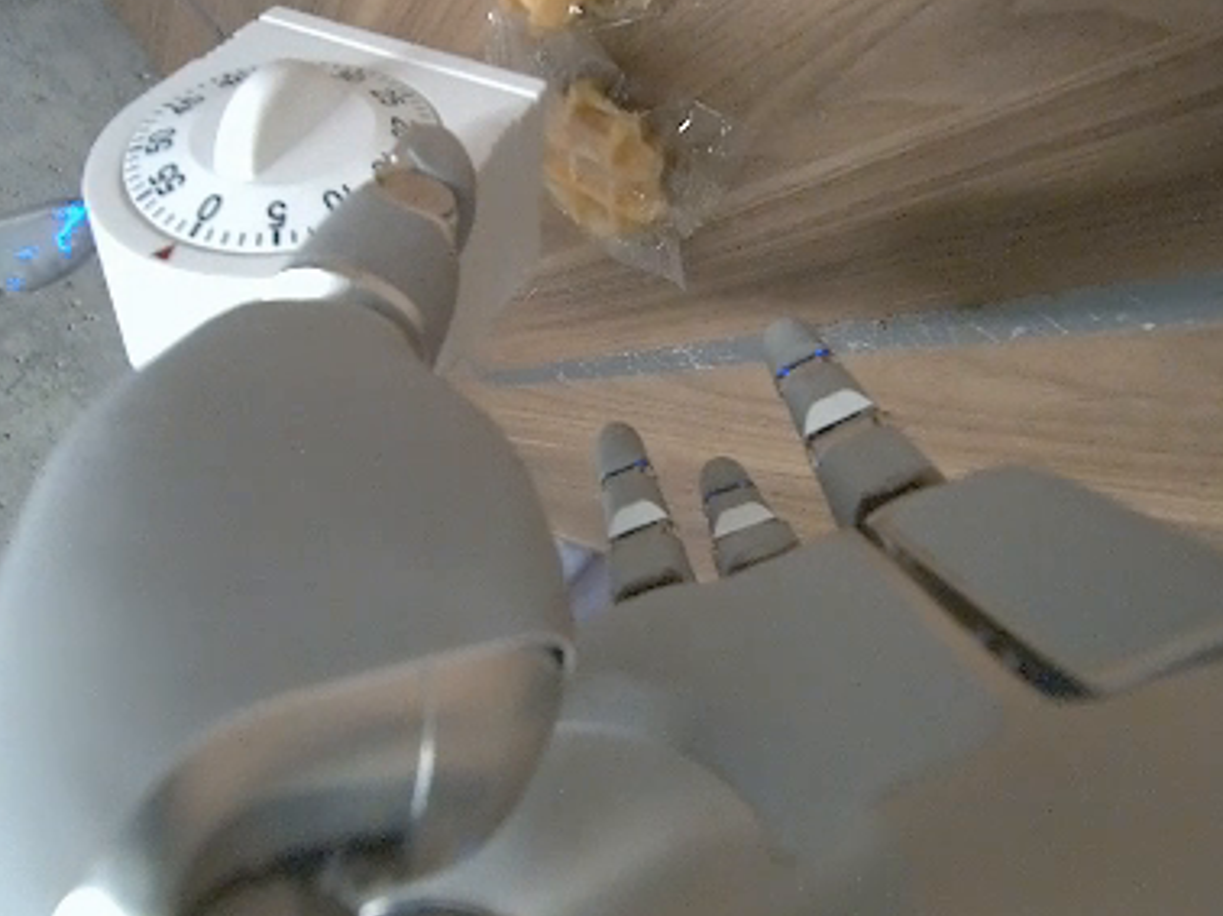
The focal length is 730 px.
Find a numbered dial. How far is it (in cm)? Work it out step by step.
Position in the image: (260, 144)
Edge pixels: (166, 233), (350, 66)
Size in the image = sqrt((350 - 166)^2 + (233 - 66)^2) = 248 px
True size ≈ 4.7 cm
Distance from the camera = focal length * true size / size in the image = 730 * 4.7 / 248 = 13.8 cm
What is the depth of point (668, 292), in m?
0.428
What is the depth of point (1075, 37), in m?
0.208
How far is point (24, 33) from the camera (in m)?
0.813
